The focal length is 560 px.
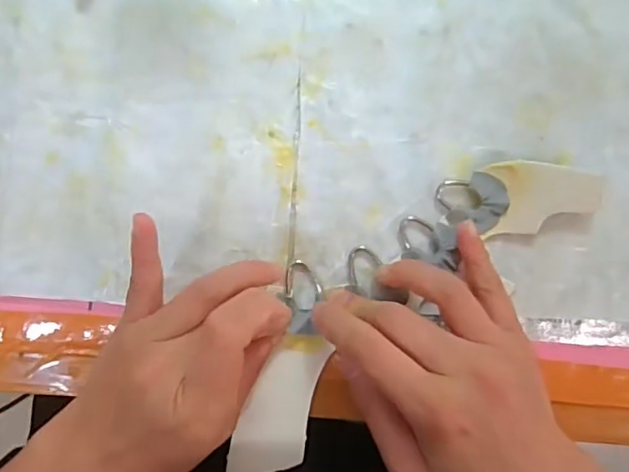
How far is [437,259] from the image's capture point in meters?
0.306

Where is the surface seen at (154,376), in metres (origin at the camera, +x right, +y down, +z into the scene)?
(-0.066, 0.057, 0.229)

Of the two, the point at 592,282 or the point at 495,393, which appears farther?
the point at 592,282

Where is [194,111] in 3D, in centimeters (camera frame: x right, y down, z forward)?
(-6.5, -6.7, 29.4)

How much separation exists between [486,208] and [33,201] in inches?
9.48

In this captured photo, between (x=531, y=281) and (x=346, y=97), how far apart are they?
0.141m

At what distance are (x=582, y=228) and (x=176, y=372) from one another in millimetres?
222

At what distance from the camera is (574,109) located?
1.022 feet

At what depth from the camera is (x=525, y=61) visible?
0.309m

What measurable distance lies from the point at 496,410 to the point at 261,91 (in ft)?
0.631

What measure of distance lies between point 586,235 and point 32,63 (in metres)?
0.309

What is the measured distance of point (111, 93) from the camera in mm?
290

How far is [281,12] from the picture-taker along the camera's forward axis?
0.973 ft

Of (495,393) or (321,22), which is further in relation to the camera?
(321,22)

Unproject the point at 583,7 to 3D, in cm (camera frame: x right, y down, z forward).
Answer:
(14.2, -12.2, 30.9)

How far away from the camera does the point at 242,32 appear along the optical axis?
0.295 meters

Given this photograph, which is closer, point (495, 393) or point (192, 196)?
point (495, 393)

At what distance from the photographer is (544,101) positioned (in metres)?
0.312

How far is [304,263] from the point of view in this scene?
0.995 feet

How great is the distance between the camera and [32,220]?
290 millimetres

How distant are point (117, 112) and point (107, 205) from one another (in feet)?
0.165
